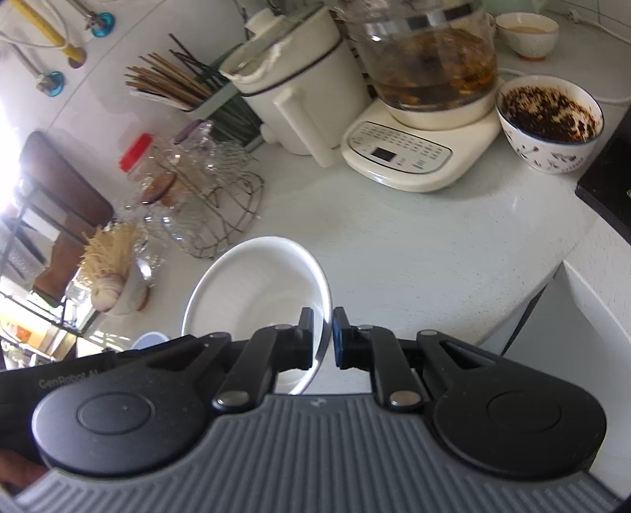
Would the spot at pixel (307, 188) be more than 70 cm from the camera in this shot? (yes/no)
no
What's the camera's distance to the spot at pixel (387, 48) (cm)? Number only.
23.8
Need the closer of the spot at pixel (341, 421) and the spot at pixel (519, 182) to the camera.
spot at pixel (341, 421)
What's the distance from my viewpoint to the spot at pixel (80, 175) (cm)? Number only.
46.1
the depth at the spot at pixel (401, 333) (cm)? Number only.
23.8
Measure the spot at pixel (401, 333) to the spot at pixel (307, 188), straight line. (in cm) Number only.
23.6
distance camera the spot at pixel (339, 237)
(in cm) Number only.
32.5
